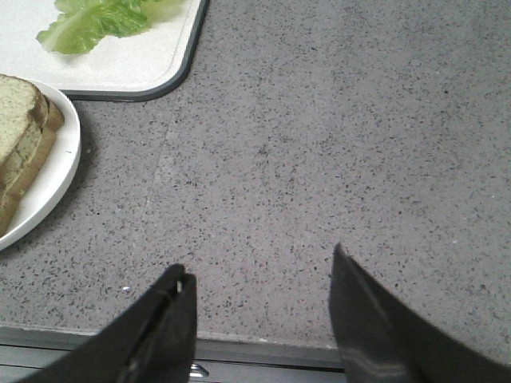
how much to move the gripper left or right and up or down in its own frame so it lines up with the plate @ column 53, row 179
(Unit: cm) Shift 16.0 centimeters to the left and 3.6 centimeters down.
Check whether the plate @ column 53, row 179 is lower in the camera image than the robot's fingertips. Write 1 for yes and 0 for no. 0.
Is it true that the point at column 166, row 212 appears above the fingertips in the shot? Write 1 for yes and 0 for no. 1.
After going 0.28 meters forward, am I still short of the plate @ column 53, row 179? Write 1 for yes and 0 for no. 0
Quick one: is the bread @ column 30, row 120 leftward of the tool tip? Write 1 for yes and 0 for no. 1
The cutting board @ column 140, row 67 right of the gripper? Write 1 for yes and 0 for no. 0
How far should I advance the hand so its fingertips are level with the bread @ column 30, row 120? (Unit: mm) Roughly 197 millimeters.
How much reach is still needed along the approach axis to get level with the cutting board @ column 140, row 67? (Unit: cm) 29.0 centimeters forward.
